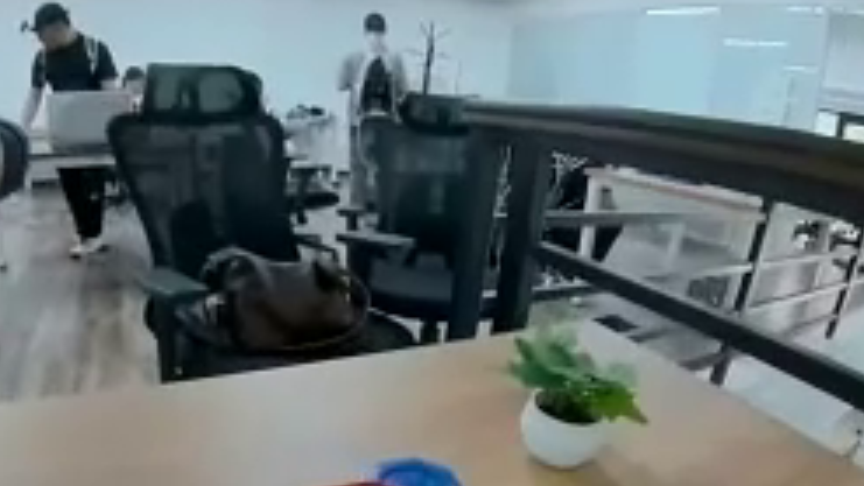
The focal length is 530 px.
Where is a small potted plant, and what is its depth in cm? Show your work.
Location: (571, 403)
Edge pixels: (567, 334), (588, 458)
Apparent span = sqrt((588 - 567)^2 + (458 - 334)^2) = 126 px
Physical span ≈ 8.9 cm
Depth = focal length * physical span / apparent span = 530 * 8.9 / 126 = 37.4 cm
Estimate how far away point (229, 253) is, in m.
1.131
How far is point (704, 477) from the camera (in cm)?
35.0
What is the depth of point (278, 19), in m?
5.450
